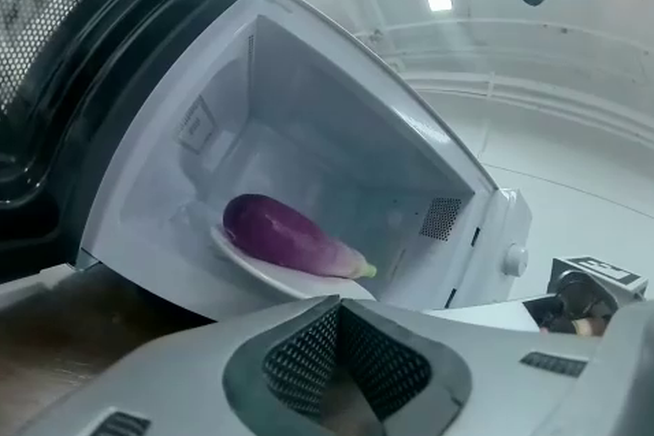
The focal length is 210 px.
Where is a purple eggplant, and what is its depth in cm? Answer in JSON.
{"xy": [262, 226], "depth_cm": 13.2}
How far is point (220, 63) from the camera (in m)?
0.12
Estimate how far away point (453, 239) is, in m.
0.22
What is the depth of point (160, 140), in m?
0.10
